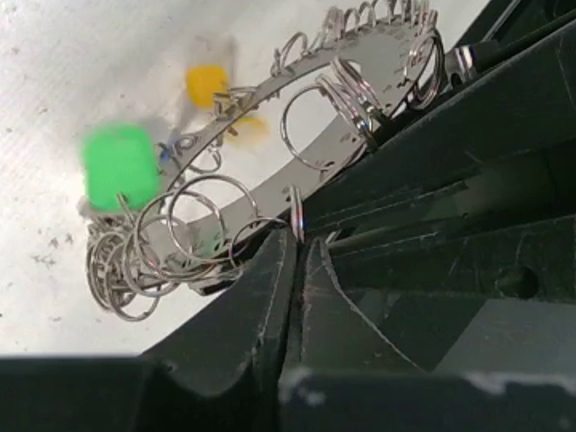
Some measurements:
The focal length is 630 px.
Q: Compute the depth of point (56, 140) in camera coordinates.
A: 0.331 m
Q: What's the distance from my viewpoint to point (90, 106)?
A: 0.332 m
Q: Find the depth of point (562, 188).
A: 0.145 m
Q: Point (106, 376) or point (543, 285), which one's closer?
A: point (106, 376)
Q: Which of point (548, 85) and point (100, 37) is at the front, depth-wise?
A: point (548, 85)
Q: Q: distance between point (90, 106) and point (548, 85)?
A: 0.262 m
